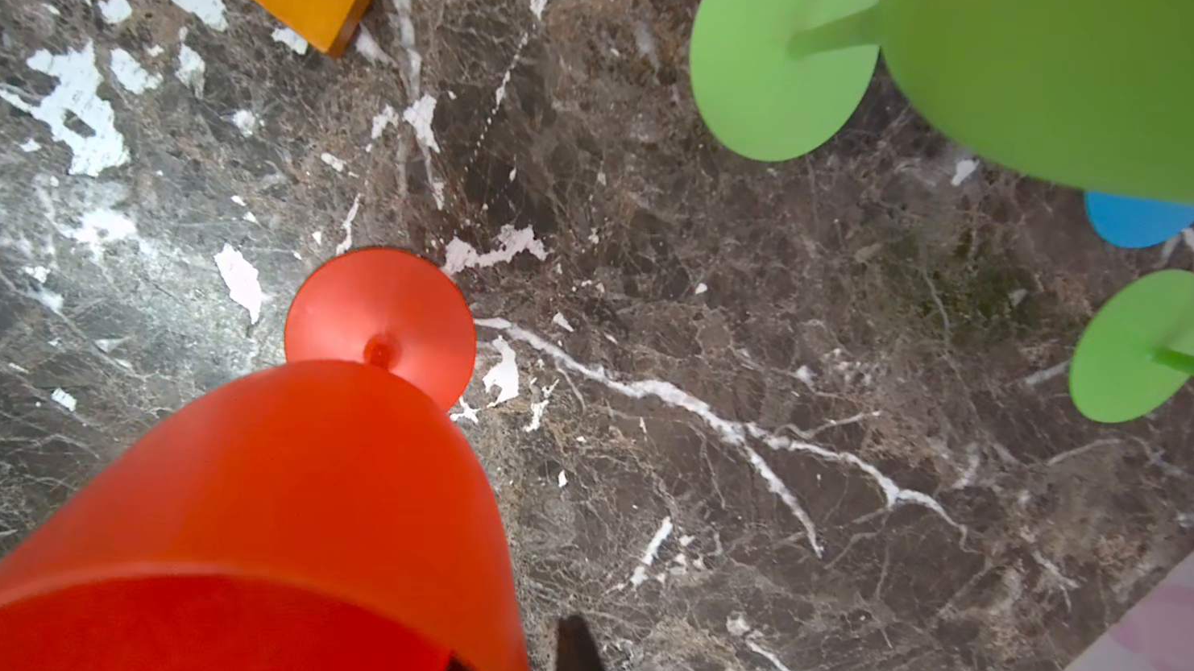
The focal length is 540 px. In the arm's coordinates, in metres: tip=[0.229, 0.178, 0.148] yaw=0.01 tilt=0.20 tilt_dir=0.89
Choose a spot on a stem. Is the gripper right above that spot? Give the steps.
Stem: at (857, 30)
Where the gripper would land: (474, 361)
Offset right in the picture ≈ 0.118 m
Offset up in the picture ≈ 0.111 m
Picture right, in the arm's axes = (cos(yaw), sin(yaw)) = (cos(0.01), sin(0.01)) = (1.000, 0.010)
Picture up, in the arm's axes = (-sin(yaw), cos(yaw)) = (-0.010, 1.000)
Move = offset right * picture right + offset up * picture up = 0.118 * (1.000, 0.010) + 0.111 * (-0.010, 1.000) = (0.117, 0.112) m
Goal = tip + move = (0.229, 0.178) + (0.117, 0.112) = (0.346, 0.290) m
Length of the move = sqrt(0.117^2 + 0.112^2) = 0.162 m
Lined up (within 0.02 m)? 0.162 >= 0.02, so no
